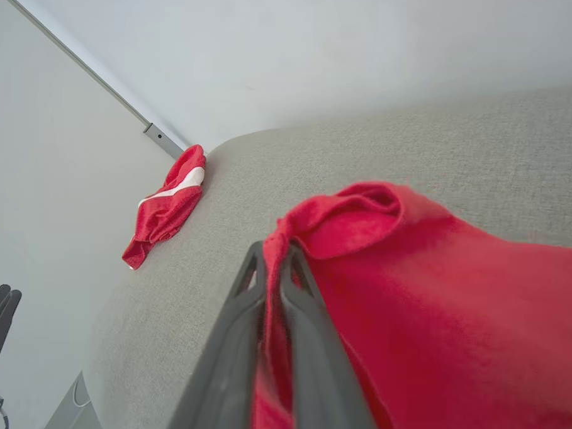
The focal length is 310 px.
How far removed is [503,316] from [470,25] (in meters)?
0.346

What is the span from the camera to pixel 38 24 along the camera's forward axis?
0.755 m

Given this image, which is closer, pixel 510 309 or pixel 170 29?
pixel 510 309

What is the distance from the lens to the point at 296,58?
20.06 inches

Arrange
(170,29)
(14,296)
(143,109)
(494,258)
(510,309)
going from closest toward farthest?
(510,309) → (494,258) → (14,296) → (170,29) → (143,109)

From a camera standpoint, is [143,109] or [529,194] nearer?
[529,194]

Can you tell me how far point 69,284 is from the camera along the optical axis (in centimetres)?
86.2

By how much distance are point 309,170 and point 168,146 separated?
0.786m

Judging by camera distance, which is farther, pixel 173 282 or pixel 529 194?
pixel 173 282

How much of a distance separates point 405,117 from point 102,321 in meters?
0.504

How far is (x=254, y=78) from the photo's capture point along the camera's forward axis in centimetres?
60.3

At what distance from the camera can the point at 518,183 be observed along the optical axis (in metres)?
0.200

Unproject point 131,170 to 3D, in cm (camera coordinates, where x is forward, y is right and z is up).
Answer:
(94.4, -47.8, 13.5)

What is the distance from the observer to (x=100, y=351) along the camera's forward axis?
0.418 meters

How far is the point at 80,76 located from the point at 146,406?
2.934 ft

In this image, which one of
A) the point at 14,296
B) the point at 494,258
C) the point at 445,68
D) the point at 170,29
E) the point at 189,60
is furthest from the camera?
the point at 189,60

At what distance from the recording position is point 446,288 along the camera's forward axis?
0.546 feet

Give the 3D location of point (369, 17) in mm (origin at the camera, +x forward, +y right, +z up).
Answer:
(395, 107, 256)

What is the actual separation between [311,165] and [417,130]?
0.115 metres

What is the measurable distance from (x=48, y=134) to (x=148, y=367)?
2.554ft

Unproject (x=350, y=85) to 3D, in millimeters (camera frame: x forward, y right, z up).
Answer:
(501, 105, 211)

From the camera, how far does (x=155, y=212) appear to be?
1.430 feet

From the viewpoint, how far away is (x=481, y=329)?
0.492 feet
